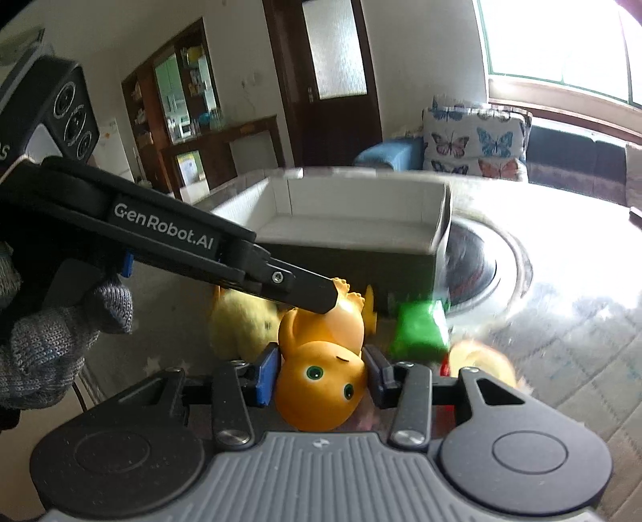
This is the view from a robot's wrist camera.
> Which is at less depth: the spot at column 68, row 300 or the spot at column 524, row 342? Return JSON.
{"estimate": "spot at column 68, row 300"}
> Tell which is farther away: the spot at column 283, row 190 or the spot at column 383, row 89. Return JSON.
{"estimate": "spot at column 383, row 89"}
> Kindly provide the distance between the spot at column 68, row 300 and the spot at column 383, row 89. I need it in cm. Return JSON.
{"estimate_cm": 220.1}
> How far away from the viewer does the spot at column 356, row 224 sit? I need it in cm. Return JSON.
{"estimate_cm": 42.0}
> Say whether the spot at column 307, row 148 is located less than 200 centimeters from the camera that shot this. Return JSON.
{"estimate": false}
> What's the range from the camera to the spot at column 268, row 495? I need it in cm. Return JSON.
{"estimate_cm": 4.0}
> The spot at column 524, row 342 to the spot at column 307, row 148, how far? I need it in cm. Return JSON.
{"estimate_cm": 260.8}
